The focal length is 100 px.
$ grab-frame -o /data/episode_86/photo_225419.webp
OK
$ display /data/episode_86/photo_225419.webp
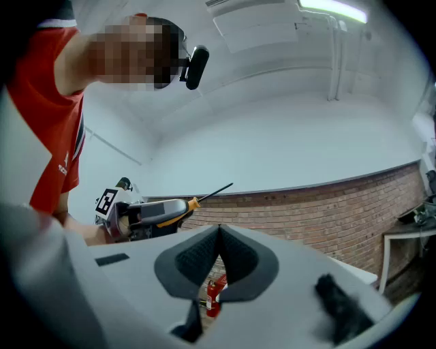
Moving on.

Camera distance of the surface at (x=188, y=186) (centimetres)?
138
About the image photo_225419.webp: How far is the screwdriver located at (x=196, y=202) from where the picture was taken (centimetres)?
17
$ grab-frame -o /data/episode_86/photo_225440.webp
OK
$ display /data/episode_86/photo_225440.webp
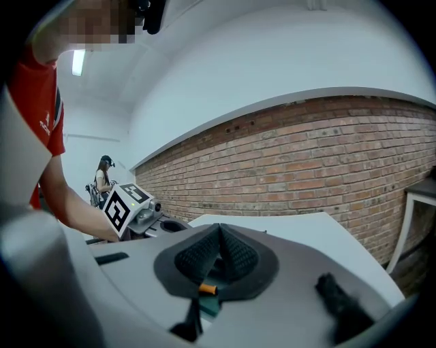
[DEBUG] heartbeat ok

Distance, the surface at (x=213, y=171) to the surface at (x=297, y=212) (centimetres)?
68
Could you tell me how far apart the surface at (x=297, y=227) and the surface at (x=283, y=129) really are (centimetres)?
57
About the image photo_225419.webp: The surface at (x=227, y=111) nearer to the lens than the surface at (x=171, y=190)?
No
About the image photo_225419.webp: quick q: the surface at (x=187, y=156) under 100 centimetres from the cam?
No
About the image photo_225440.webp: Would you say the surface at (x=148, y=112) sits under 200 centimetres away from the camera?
Yes
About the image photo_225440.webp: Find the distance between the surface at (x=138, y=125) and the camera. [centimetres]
151
